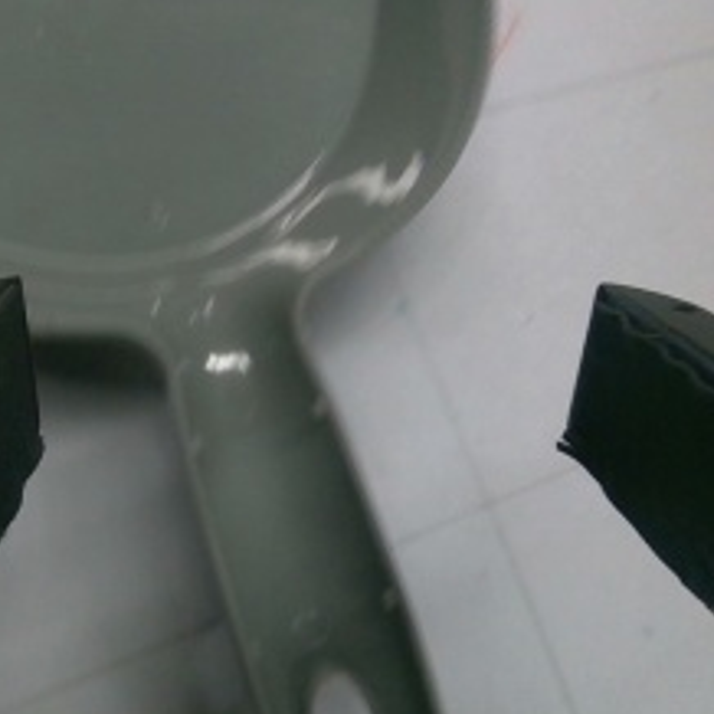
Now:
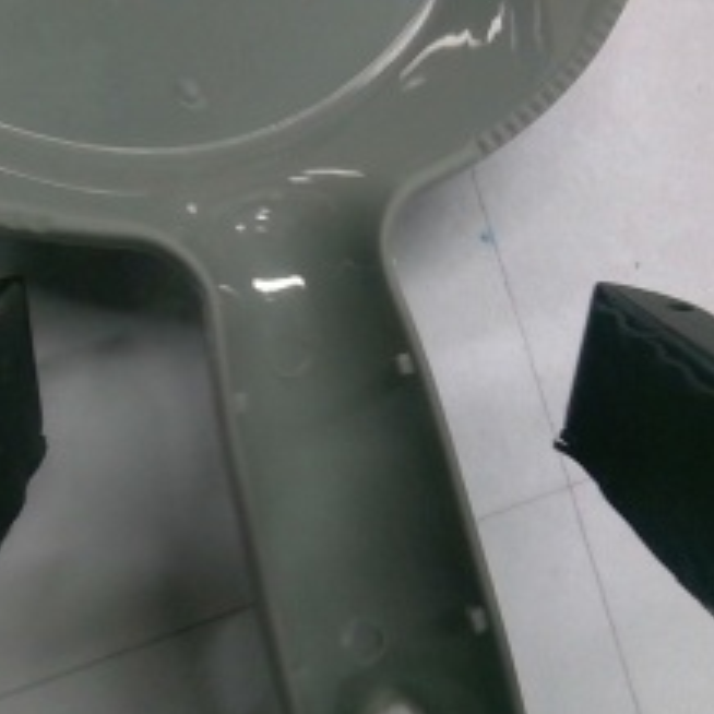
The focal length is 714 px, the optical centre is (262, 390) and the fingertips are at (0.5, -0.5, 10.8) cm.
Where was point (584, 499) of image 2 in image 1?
[503, 516]
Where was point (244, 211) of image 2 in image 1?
[197, 301]
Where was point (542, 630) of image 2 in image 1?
[474, 628]
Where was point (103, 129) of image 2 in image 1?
[84, 247]
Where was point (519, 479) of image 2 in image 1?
[444, 502]
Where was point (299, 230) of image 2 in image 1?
[239, 313]
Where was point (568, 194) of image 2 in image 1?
[466, 268]
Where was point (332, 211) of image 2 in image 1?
[268, 295]
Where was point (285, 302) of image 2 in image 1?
[232, 370]
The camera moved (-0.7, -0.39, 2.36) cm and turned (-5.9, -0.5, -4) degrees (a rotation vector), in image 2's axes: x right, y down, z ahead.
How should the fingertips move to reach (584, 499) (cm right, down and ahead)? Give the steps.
In image 1: (503, 516)
Lens distortion: small
With the camera's turn undone = (503, 516) rotated by (5.9, 0.5, 4) degrees = (500, 458)
Shift in x = 500 - 584 = -84 px
Pixels from centre = 500 - 262 = 238 px
Depth = (focal length * move right - pixels from centre * move ahead) / shift = (714 * (-0.7) - 238 * 2.36) / (-84) = (-499.8 - 561.68) / (-84) = -1061.48 / (-84) = 12.6 cm
Right of the camera = (x - centre x) * depth / focal length = (584 - 262) * 12.6 / 714 = 5.7 cm
Down from the camera = (y - centre y) * depth / focal length = (499 - 390) * 12.6 / 714 = 1.9 cm
Offset = (right, down, depth) - fingertips = (5.7, 1.9, 12.6) - (0.5, -0.5, 10.8) = (5.2, 2.4, 1.8) cm
Between the fingers? no
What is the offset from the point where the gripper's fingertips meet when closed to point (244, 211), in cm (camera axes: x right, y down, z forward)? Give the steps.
In image 1: (197, 301)
Lens distortion: small
With the camera's turn undone = (197, 301) rotated by (5.9, 0.5, 4) degrees = (211, 221)
Shift in x = 211 - 244 = -33 px
Pixels from centre = 211 - 262 = -51 px
Depth = (focal length * move right - pixels from centre * move ahead) / shift = (714 * (-0.7) - (-51) * 2.36) / (-33) = (-499.8 - (-120.36)) / (-33) = -379.44 / (-33) = 11.5 cm
Right of the camera = (x - centre x) * depth / focal length = (244 - 262) * 11.5 / 714 = -0.3 cm
Down from the camera = (y - centre y) * depth / focal length = (211 - 390) * 11.5 / 714 = -2.9 cm
Offset = (right, down, depth) - fingertips = (-0.3, -2.9, 11.5) - (0.5, -0.5, 10.8) = (-0.8, -2.4, 0.7) cm
Between the fingers? no
